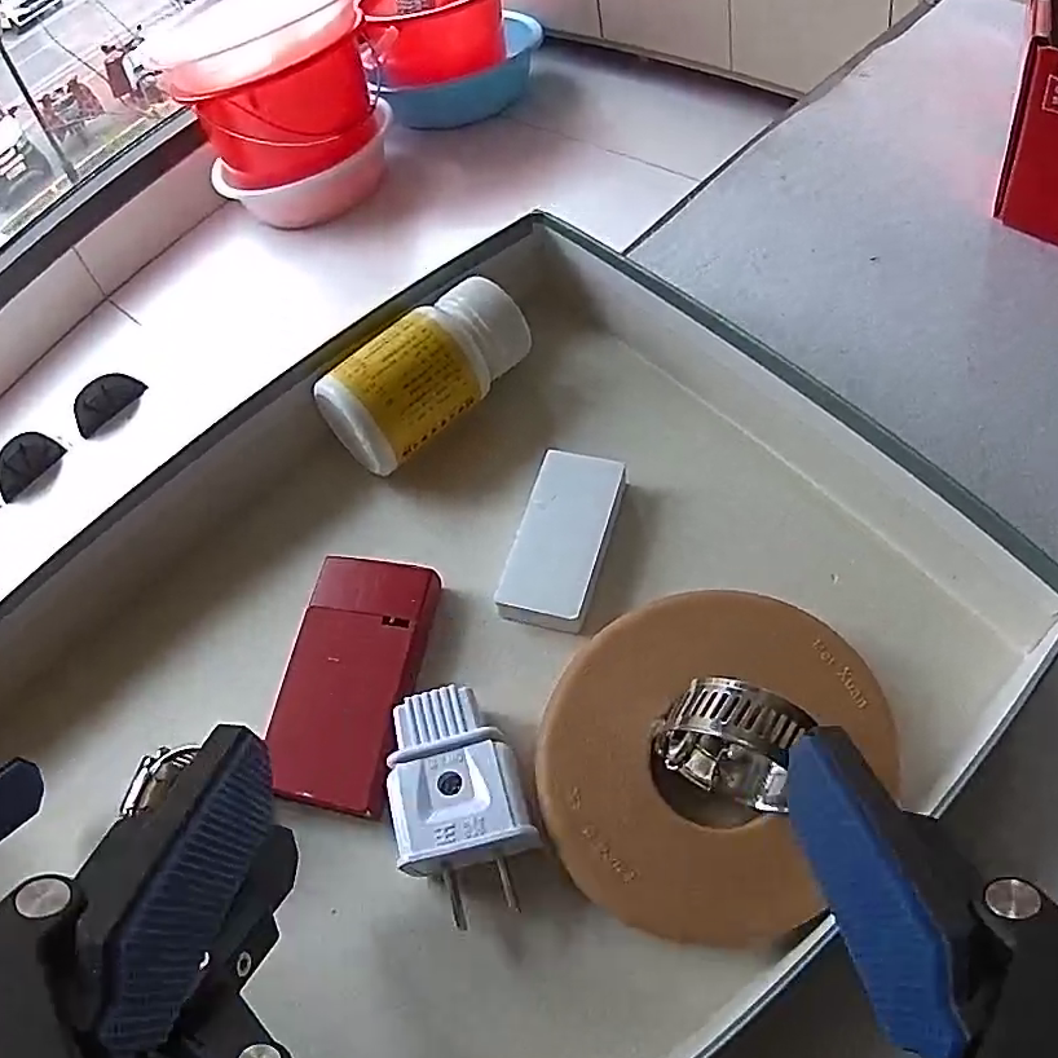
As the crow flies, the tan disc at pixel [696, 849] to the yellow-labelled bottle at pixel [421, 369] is 5.8 inches.
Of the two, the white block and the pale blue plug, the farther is the white block.
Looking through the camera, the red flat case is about 7.7 inches away.
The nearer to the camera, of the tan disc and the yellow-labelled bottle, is the tan disc.
